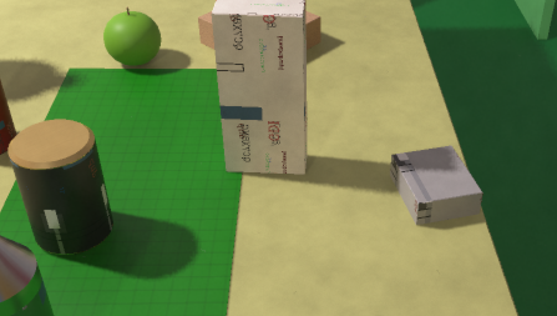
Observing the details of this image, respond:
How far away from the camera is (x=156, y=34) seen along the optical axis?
1.005 m

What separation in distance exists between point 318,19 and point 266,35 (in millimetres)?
326

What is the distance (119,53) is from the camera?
0.994 metres

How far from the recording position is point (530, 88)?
2149mm

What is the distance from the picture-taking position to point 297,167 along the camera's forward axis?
2.717ft

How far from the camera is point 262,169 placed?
83.4 centimetres

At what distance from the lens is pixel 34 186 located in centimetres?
69.4

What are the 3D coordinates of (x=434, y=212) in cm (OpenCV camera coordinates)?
(15.7, 5.5, 75.7)

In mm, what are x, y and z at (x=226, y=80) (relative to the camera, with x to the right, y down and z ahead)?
(-51, -77, 771)

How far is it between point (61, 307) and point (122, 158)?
0.722 ft

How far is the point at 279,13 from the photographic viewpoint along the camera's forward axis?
28.60 inches

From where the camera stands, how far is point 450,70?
2236mm

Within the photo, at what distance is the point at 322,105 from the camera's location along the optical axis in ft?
3.100

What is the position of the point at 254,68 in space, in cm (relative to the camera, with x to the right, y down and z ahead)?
(-2.3, -8.8, 75.9)
